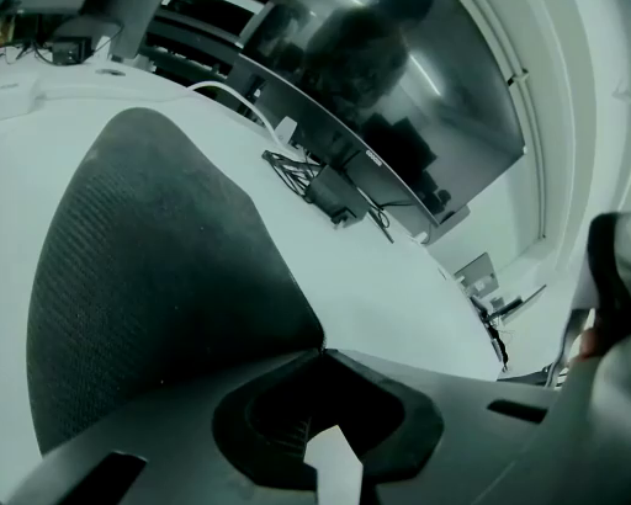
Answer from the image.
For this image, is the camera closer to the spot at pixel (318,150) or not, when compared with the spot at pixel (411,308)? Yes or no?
No
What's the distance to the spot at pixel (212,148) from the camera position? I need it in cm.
It's 20.0cm away.
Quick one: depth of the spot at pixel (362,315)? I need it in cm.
17.4cm or so.
